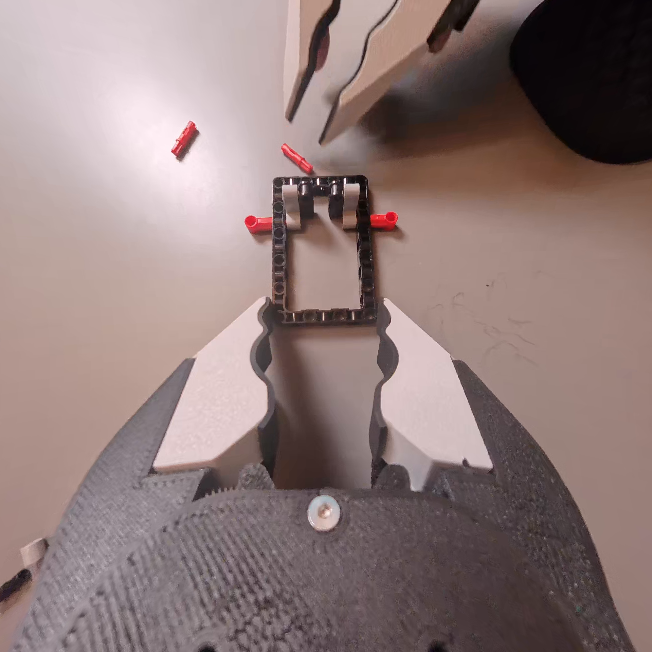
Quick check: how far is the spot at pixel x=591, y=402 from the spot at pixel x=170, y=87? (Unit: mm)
Around 318 mm
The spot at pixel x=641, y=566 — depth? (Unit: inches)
Around 5.3 in
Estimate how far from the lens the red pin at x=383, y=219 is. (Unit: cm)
Around 15.8 cm
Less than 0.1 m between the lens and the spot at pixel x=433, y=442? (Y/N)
Y
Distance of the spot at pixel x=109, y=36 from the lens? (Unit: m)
Around 0.187 m
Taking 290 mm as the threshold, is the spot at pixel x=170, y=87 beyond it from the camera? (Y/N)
N
